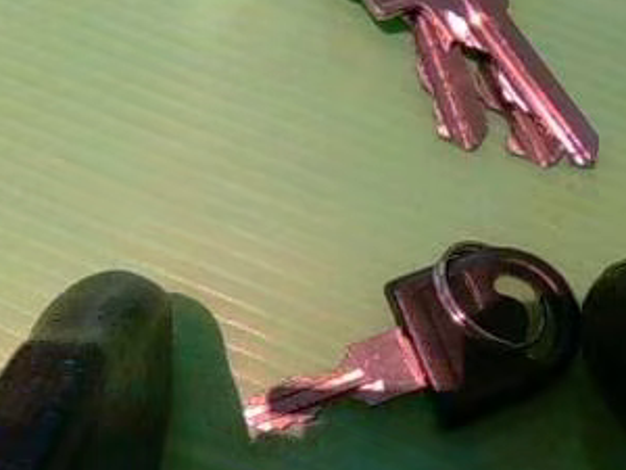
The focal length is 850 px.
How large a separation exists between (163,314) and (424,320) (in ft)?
0.102

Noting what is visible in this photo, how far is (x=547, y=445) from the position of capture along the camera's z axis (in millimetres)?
103

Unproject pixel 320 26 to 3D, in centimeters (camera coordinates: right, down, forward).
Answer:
(0.1, -3.0, 12.3)

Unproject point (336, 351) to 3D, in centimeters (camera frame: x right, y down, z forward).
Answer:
(0.3, 1.5, 10.7)

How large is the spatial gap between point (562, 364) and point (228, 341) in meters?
0.042

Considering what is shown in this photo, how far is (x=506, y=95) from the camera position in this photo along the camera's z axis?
0.380ft

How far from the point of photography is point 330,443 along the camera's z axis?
10.3 cm

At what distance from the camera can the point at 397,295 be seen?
4.08 inches

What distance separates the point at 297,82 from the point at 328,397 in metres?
0.045

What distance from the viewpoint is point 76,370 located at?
2.84 inches

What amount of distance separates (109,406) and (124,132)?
0.177ft

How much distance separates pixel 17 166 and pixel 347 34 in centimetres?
5.0

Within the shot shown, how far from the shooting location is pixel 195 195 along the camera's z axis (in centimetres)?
11.4

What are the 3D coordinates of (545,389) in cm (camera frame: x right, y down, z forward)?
(2.9, 1.9, 10.3)

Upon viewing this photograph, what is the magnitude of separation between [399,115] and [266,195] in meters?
0.022

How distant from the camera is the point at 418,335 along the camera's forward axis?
10.1cm

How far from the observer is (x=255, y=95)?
119mm

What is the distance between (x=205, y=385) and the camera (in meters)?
0.106
